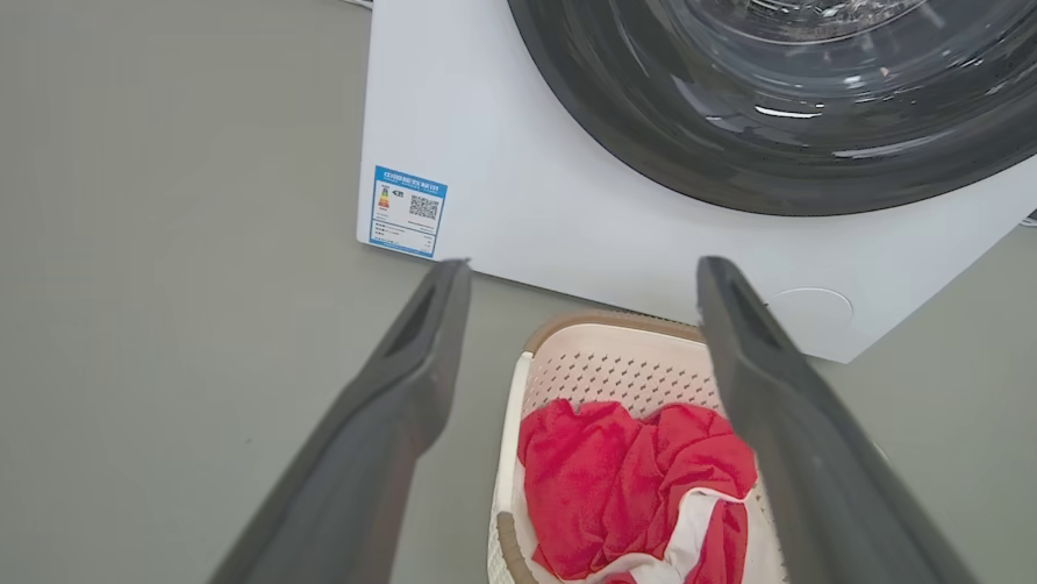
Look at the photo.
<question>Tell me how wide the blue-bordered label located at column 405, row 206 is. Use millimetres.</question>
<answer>Close to 78 millimetres.</answer>
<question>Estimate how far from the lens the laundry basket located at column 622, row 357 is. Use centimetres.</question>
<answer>About 54.3 centimetres.</answer>
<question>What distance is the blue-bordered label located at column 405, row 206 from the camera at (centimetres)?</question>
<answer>Close to 62.7 centimetres.</answer>
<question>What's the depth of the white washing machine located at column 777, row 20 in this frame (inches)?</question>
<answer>Close to 18.5 inches.</answer>
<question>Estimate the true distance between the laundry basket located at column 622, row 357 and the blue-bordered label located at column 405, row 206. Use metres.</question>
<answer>The distance is about 0.291 metres.</answer>
